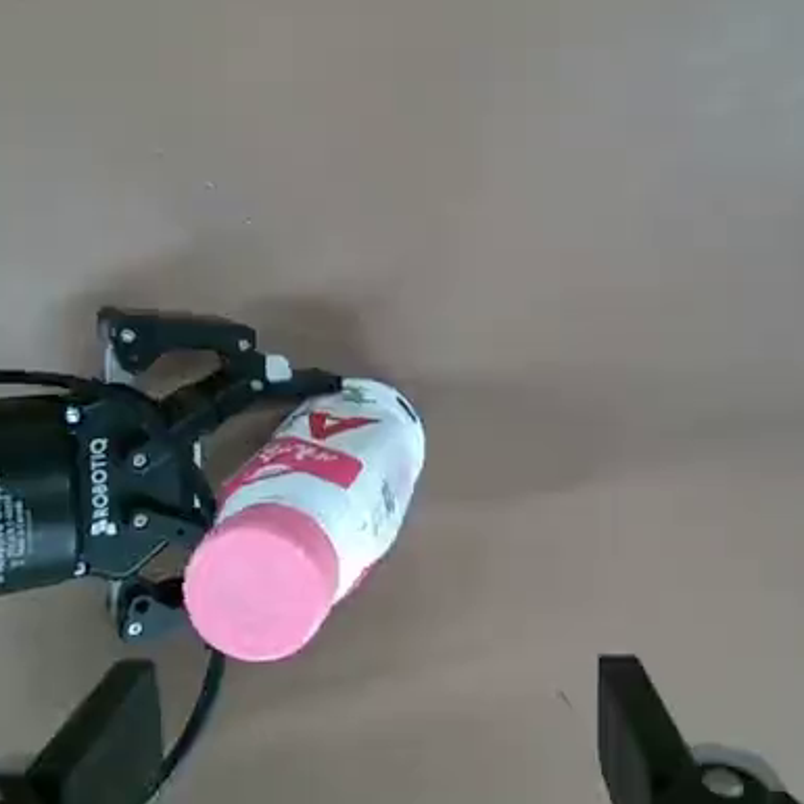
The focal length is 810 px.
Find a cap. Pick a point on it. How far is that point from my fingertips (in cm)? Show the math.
Where the fingertips would meet: at (383, 668), depth ≈ 15.6 cm
Cap: at (255, 592), depth ≈ 20.5 cm
Ahead = object depth - fingertip depth = 20.5 - 15.6 = 4.9 cm
Right of the fingertips ≈ -3.5 cm
Down from the fingertips ≈ -0.2 cm
Distance = sqrt(ahead^2 + right^2 + down^2) = sqrt(4.9^2 + (-3.5)^2 + (-0.2)^2) = 6.0 cm
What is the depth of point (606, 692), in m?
0.129
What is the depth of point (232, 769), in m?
0.443
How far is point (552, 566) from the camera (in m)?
0.413
